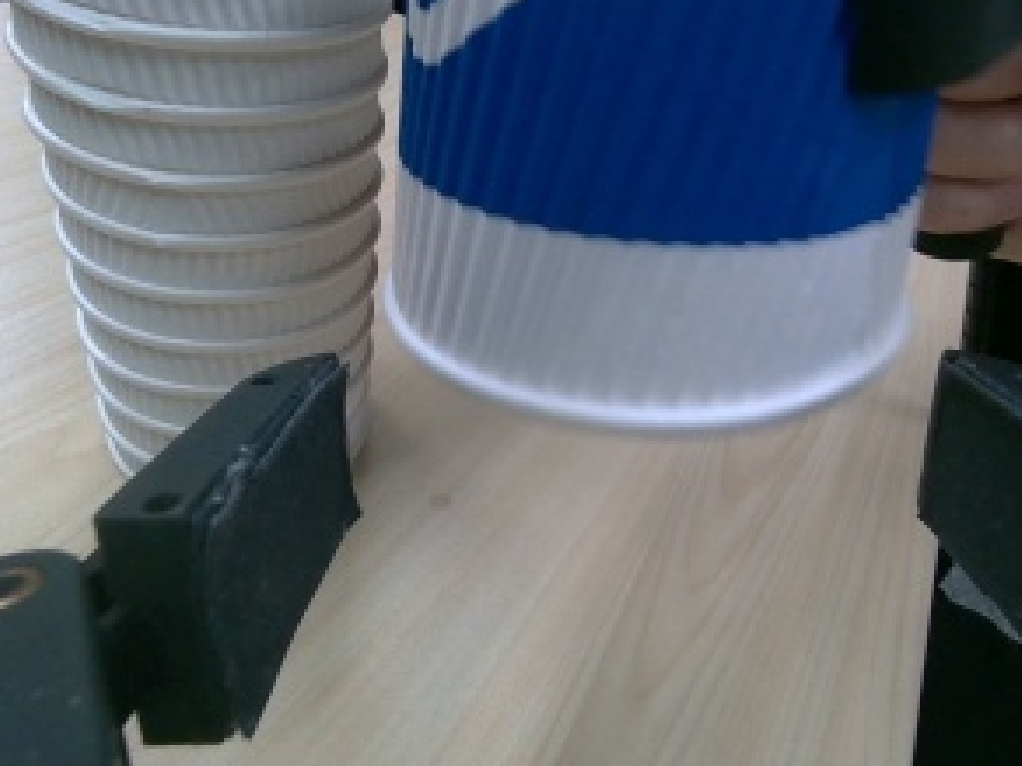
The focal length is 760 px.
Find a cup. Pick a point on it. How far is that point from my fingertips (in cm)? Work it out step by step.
Where the fingertips would meet: pixel (628, 396), depth ≈ 11.4 cm
Cup: pixel (652, 229), depth ≈ 8.6 cm
Ahead = object depth − fingertip depth = 8.6 − 11.4 = -2.8 cm
Right of the fingertips ≈ 0.0 cm
Down from the fingertips ≈ -2.1 cm
Total distance = √(ahead² + right² + down²) = √((-2.8)² + 0.0² + (-2.1)²) = 3.5 cm
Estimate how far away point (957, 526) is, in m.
0.091
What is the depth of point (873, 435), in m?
0.308
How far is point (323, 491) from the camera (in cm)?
8.7
